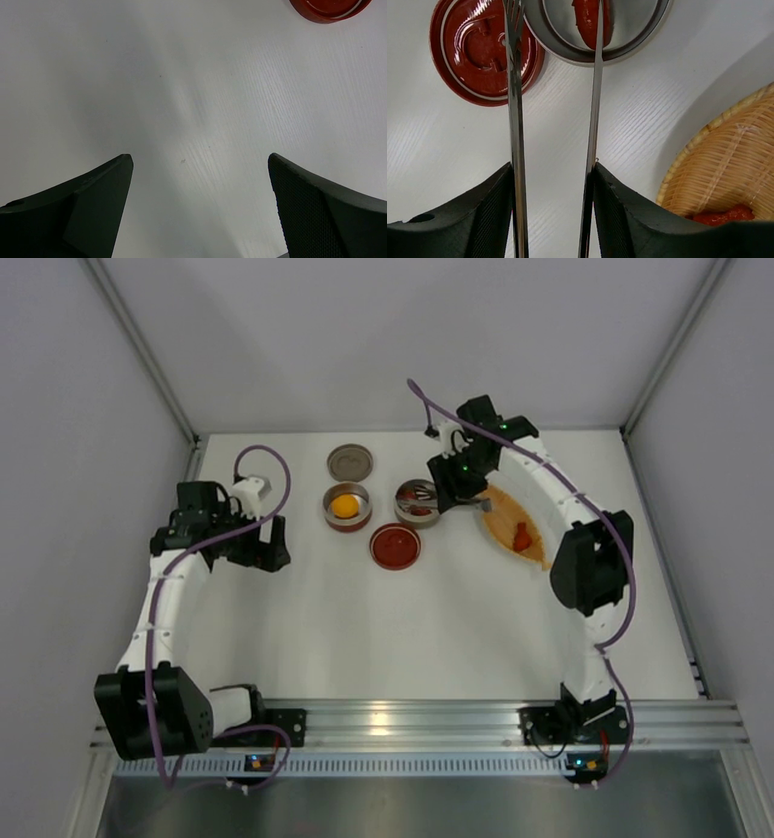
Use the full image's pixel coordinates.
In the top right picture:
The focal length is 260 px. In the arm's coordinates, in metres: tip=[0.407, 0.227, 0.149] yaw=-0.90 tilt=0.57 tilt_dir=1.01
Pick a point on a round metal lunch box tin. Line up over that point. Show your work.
Round metal lunch box tin: at (653, 27)
Going straight down, the gripper lands at: (580, 108)
Offset right in the picture: about 0.060 m
Offset up in the picture: about 0.077 m
Picture right, in the arm's axes = (cos(yaw), sin(yaw)) = (cos(-0.90), sin(-0.90)) = (0.622, -0.783)
Picture up, in the arm's axes = (-sin(yaw), cos(yaw)) = (0.783, 0.622)
Move = offset right * picture right + offset up * picture up = 0.060 * (0.622, -0.783) + 0.077 * (0.783, 0.622) = (0.098, 0.001) m
Goal = tip + move = (0.407, 0.227) + (0.098, 0.001) = (0.505, 0.228) m
Length of the move = sqrt(0.098^2 + 0.001^2) = 0.098 m
Lined up to begin with (within 0.02 m)? 0.098 >= 0.02, so no
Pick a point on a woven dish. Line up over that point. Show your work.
Woven dish: at (727, 161)
Going straight down, the gripper lands at: (580, 108)
Offset right in the picture: about 0.142 m
Offset up in the picture: about -0.040 m
Picture right, in the arm's axes = (cos(yaw), sin(yaw)) = (cos(-0.90), sin(-0.90)) = (0.622, -0.783)
Picture up, in the arm's axes = (-sin(yaw), cos(yaw)) = (0.783, 0.622)
Move = offset right * picture right + offset up * picture up = 0.142 * (0.622, -0.783) + (-0.040) * (0.783, 0.622) = (0.057, -0.136) m
Goal = tip + move = (0.407, 0.227) + (0.057, -0.136) = (0.464, 0.091) m
Length of the move = sqrt(0.057^2 + (-0.136)^2) = 0.147 m
Lined up to begin with (within 0.02 m)? 0.147 >= 0.02, so no
